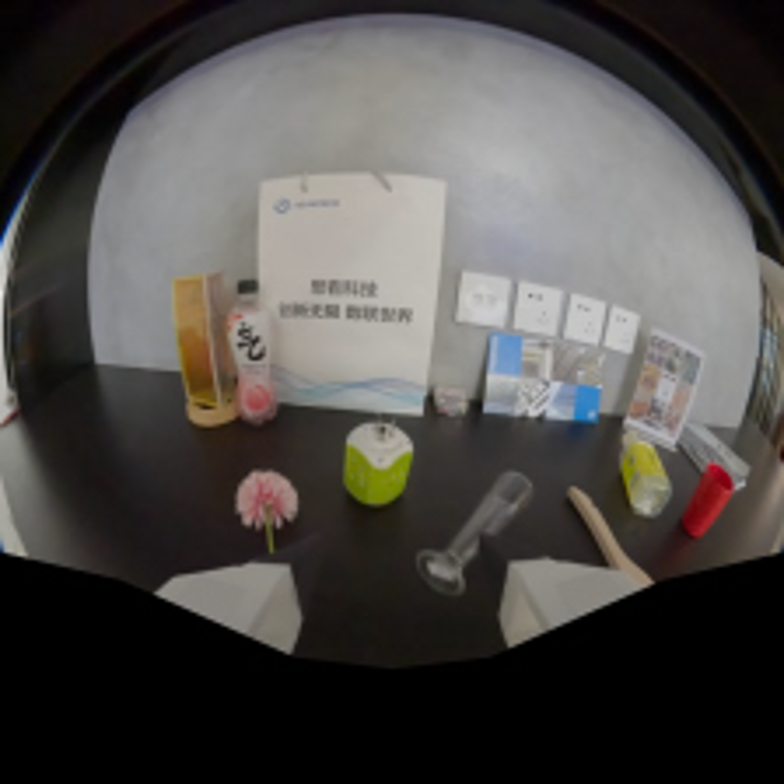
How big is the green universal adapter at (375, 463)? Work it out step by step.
Actual size ≈ 6.4 cm
Endpoints: (344, 463), (411, 463)
Size in pixels = 411 - 344 = 67 px
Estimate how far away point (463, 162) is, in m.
0.38
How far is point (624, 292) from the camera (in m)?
0.43
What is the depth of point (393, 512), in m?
0.30
